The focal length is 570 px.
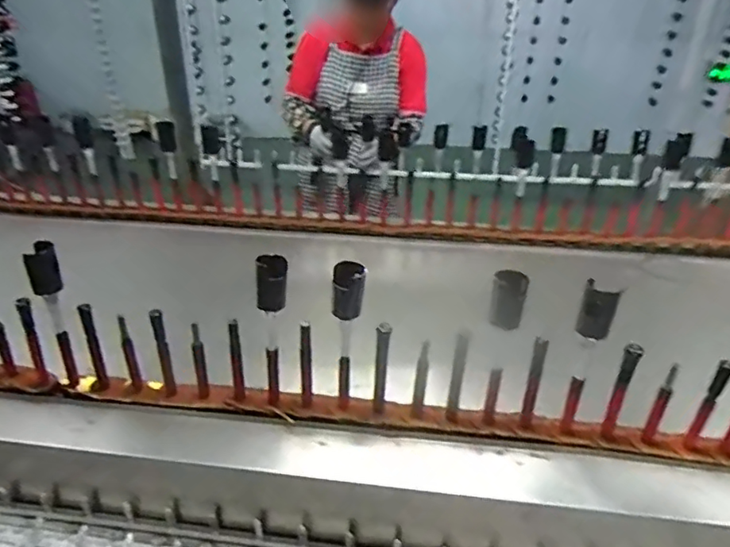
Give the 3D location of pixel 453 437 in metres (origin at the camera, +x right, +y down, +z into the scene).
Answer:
(0.123, 0.230, 0.787)

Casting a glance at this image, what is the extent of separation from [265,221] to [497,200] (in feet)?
1.927

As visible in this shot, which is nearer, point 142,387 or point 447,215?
point 142,387

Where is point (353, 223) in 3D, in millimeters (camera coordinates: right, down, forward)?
(-30, -124, 1409)

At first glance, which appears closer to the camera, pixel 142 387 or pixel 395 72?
pixel 142 387

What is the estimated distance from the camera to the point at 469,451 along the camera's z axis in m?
0.776

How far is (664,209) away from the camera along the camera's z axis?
1357mm

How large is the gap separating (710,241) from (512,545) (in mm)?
951

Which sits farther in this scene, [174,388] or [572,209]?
[572,209]

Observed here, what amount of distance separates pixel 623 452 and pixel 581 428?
6.0 cm

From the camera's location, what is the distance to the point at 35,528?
80.1 cm

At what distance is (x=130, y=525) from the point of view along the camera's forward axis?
81.2cm

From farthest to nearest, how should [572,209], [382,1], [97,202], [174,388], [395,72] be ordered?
[395,72], [382,1], [97,202], [572,209], [174,388]

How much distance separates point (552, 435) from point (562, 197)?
0.728 meters

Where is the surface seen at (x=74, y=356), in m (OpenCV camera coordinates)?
(-0.453, 0.129, 0.866)

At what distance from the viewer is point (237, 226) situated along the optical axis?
1470 mm

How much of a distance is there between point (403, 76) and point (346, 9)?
27.8 centimetres

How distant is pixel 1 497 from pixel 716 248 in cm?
152.5

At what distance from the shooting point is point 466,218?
1.419m

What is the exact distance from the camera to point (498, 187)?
1386 millimetres

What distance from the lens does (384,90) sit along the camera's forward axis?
77.20 inches

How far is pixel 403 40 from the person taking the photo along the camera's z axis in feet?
6.225

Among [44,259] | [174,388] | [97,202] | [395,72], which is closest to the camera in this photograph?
[44,259]
